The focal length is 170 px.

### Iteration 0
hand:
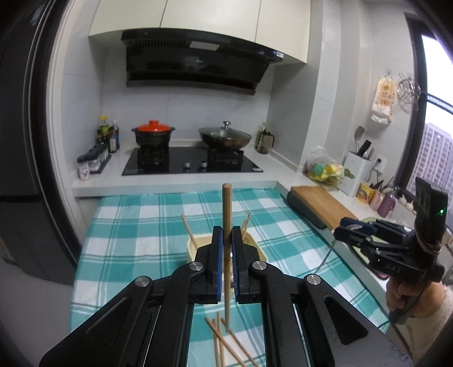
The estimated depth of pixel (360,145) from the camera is 87cm.
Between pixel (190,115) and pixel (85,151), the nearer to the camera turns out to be pixel (85,151).
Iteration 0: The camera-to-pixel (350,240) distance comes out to 17cm.
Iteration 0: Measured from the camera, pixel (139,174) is 75cm away.

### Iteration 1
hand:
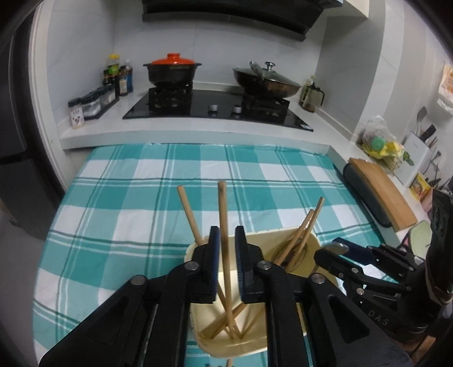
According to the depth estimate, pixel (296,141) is 56cm from the camera.
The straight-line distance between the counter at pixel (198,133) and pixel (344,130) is 73cm.
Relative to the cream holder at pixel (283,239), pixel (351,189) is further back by 28cm.
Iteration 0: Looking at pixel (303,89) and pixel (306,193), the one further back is pixel (303,89).
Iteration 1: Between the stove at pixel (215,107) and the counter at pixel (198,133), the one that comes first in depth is the counter.
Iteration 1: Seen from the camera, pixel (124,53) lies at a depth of 64cm.
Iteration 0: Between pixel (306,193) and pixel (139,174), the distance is 79cm.
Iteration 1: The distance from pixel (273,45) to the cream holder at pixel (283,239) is 106cm.
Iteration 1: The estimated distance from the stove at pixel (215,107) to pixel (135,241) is 51cm.
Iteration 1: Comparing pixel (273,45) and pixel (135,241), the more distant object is pixel (273,45).
